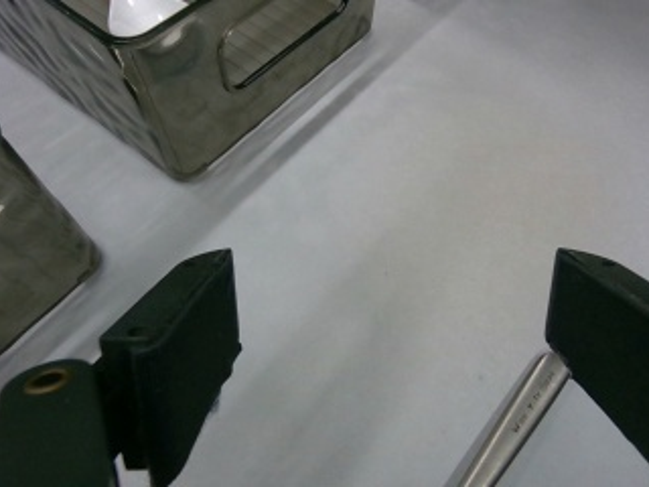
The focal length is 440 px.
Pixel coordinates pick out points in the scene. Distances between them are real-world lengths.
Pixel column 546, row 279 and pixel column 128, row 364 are 0.175 metres apart.
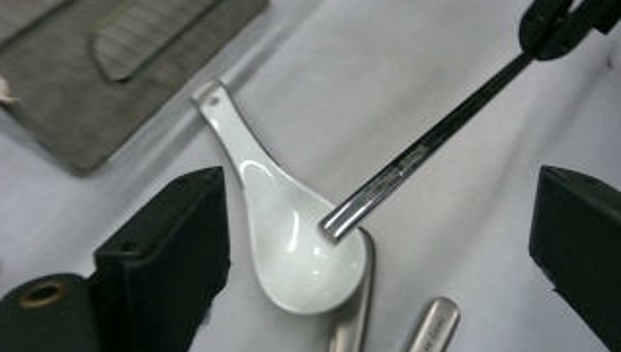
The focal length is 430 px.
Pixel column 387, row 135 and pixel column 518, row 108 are 0.076 metres apart.
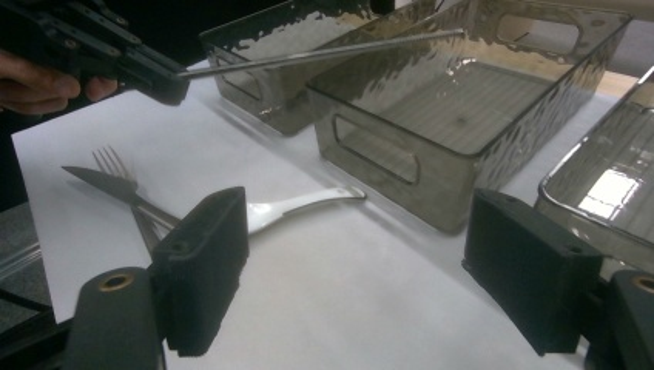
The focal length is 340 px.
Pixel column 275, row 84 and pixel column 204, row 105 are 0.152 metres apart.
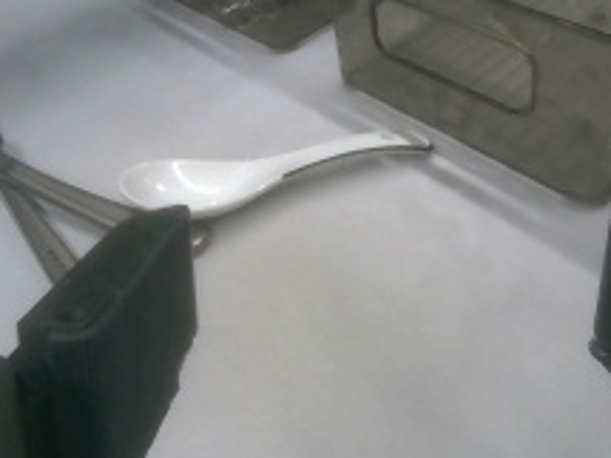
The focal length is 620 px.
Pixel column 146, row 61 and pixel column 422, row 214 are 0.203 metres apart.
